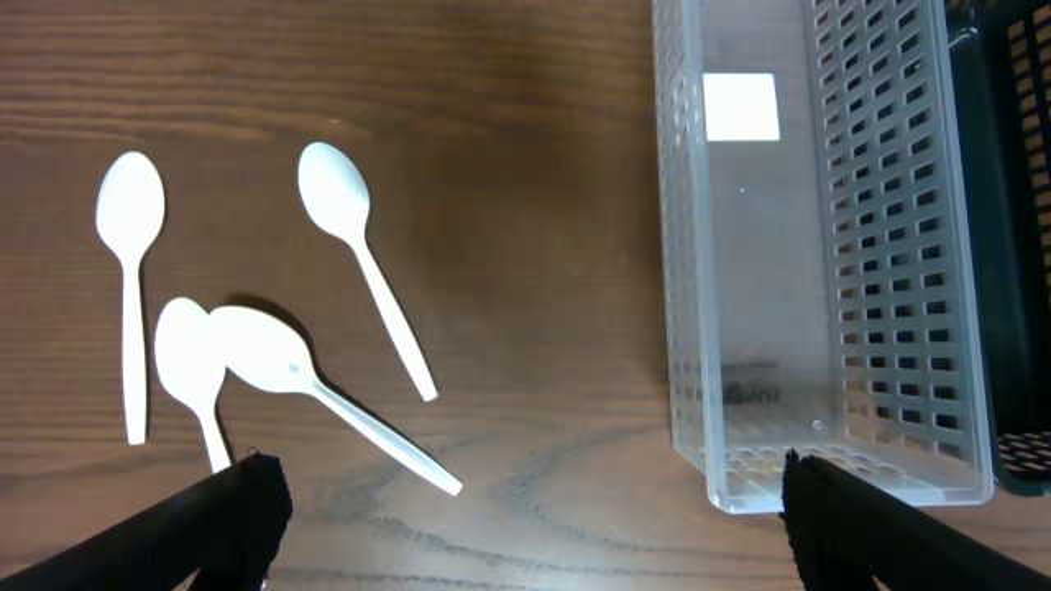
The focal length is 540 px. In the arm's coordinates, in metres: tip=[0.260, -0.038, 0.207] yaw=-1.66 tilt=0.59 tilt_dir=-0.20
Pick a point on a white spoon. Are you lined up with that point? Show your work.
White spoon: at (191, 370)
Going straight down, the gripper lands at: (497, 402)
Offset right in the image ~ -0.173 m
Offset up in the image ~ 0.016 m
Image right, in the arm's axes = (cos(yaw), sin(yaw)) = (cos(-1.66), sin(-1.66)) = (-0.089, -0.996)
Image up, in the arm's axes = (-sin(yaw), cos(yaw)) = (0.996, -0.089)
Move = offset right * image right + offset up * image up = -0.173 * (-0.089, -0.996) + 0.016 * (0.996, -0.089) = (0.031, 0.171) m
Target = tip + move = (0.260, -0.038) + (0.031, 0.171) = (0.291, 0.133) m
Length of the move = sqrt(0.031**2 + 0.171**2) = 0.174 m
Lined up (within 0.02 m)? 0.174 >= 0.02, so no
